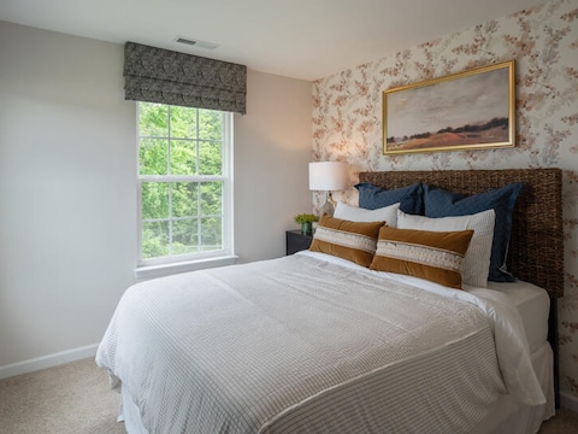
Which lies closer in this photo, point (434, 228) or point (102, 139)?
point (434, 228)

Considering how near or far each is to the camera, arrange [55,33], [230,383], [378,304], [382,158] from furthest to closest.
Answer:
[382,158] → [55,33] → [378,304] → [230,383]

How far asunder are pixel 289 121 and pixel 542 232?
2432 millimetres

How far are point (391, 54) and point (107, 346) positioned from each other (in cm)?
295

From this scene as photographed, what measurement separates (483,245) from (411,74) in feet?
5.24

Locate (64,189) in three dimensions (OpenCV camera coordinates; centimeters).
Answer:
(-160, -19, 276)

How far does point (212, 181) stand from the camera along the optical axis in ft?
11.6

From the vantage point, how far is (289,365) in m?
1.24

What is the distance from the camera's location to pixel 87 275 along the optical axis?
2.89 meters

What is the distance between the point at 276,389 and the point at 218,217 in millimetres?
2591

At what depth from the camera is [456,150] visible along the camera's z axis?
9.21 feet

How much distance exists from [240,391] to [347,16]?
230 centimetres

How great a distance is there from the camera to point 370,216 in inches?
108

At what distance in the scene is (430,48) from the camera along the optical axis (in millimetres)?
2944

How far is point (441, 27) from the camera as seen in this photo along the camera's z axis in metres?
2.68

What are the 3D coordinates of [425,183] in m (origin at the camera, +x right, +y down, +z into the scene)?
(0.98, -0.24, 2.80)

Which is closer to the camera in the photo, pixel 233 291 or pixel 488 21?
pixel 233 291

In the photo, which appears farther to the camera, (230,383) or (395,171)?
(395,171)

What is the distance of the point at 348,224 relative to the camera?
2.70m

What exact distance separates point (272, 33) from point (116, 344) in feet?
7.31

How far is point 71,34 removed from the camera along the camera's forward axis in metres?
2.75

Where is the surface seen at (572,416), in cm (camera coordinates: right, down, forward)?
(161, 113, 222)

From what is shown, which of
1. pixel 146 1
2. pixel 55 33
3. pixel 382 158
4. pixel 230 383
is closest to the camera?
pixel 230 383
